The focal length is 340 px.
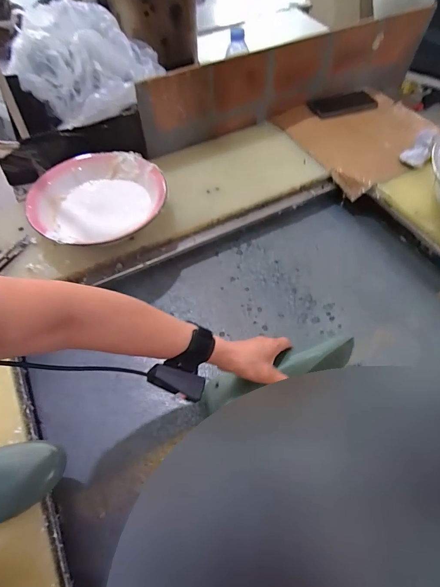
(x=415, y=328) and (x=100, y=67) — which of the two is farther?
(x=100, y=67)

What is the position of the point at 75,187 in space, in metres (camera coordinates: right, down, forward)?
(-0.297, -0.218, 0.695)

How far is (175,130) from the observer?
80.4 centimetres

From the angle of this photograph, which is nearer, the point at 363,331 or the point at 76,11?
the point at 363,331

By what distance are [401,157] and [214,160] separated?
16.20 inches

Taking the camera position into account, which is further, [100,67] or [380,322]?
[100,67]

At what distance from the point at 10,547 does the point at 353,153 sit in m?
0.948

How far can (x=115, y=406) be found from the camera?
53.8 centimetres

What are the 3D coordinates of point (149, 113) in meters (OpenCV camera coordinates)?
(-0.151, -0.382, 0.733)

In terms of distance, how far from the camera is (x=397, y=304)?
2.098 ft

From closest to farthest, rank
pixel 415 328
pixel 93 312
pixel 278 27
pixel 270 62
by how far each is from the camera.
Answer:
pixel 93 312 → pixel 415 328 → pixel 270 62 → pixel 278 27

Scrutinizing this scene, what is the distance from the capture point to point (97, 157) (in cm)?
70.4

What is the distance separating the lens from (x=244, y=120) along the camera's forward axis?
86.7 cm

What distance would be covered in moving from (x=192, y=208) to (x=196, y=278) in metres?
0.149

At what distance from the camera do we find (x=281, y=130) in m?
0.872

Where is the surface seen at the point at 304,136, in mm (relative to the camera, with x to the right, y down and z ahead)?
(205, -383, 855)

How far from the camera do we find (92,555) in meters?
0.418

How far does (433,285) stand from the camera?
66.3 cm

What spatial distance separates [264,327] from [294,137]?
0.523 meters

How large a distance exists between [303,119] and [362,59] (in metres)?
0.228

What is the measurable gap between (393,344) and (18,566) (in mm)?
624

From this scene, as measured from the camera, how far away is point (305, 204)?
774 mm

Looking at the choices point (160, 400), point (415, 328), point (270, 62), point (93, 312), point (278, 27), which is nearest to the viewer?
point (93, 312)
